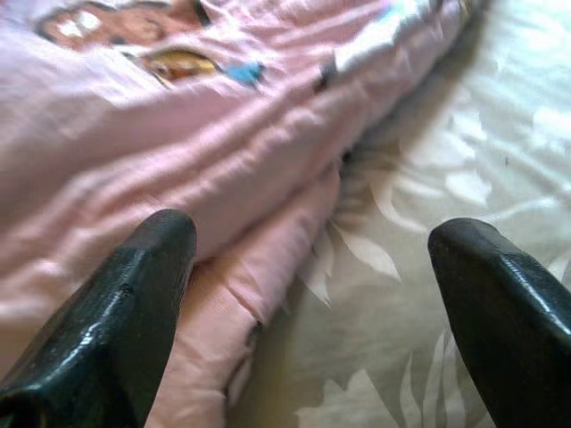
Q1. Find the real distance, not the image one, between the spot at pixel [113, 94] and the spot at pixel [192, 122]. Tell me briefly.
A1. roughly 1.5 inches

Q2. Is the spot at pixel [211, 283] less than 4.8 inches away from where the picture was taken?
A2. Nope.

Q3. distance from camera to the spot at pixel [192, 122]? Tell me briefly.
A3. I'd say 7.4 inches.

